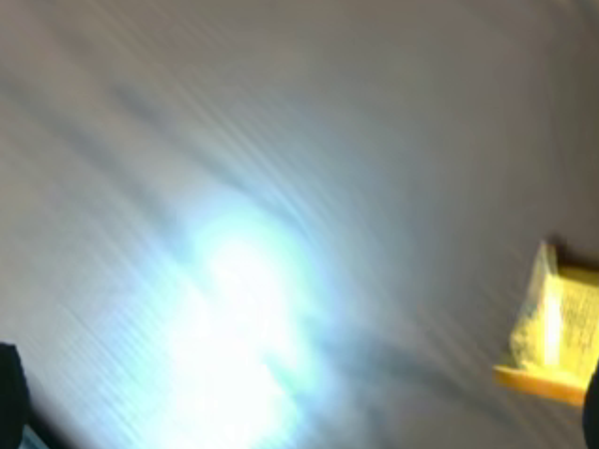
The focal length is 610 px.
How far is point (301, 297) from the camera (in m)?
0.34
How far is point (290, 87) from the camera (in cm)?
34.2
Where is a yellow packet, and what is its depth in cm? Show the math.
Pixel: (586, 309)
Edge pixels: (552, 398), (597, 272)
Apparent size = √((597 - 552)² + (398 - 272)²) = 134 px
Actual size ≈ 6.5 cm
Distance = focal length × actual size / apparent size = 610 × 6.5 / 134 = 29.6 cm
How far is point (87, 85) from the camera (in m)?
0.37
